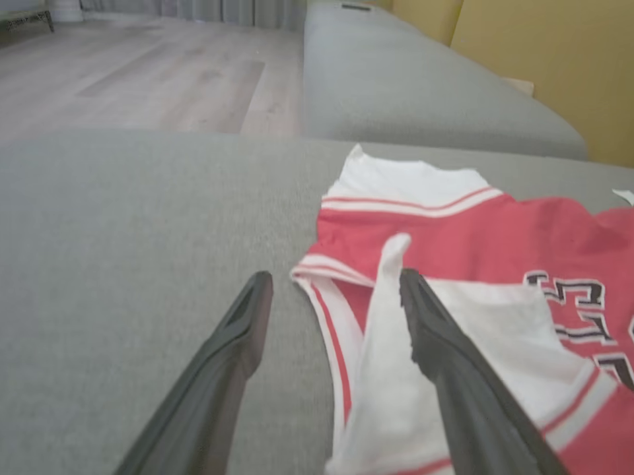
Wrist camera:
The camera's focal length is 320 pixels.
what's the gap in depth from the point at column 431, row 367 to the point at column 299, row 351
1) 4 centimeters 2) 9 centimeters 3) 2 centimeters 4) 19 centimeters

2) 9 centimeters

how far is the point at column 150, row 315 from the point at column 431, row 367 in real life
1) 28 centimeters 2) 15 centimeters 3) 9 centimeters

2) 15 centimeters

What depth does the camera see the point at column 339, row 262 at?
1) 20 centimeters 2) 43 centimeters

1) 20 centimeters

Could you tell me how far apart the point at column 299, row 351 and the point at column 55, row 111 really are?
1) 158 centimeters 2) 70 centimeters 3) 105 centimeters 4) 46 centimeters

1) 158 centimeters

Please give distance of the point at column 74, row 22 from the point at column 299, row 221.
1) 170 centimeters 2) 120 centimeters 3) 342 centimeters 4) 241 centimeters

3) 342 centimeters

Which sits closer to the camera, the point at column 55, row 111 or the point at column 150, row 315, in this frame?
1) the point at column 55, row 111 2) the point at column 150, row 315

2) the point at column 150, row 315

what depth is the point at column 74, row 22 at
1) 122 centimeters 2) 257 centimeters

2) 257 centimeters

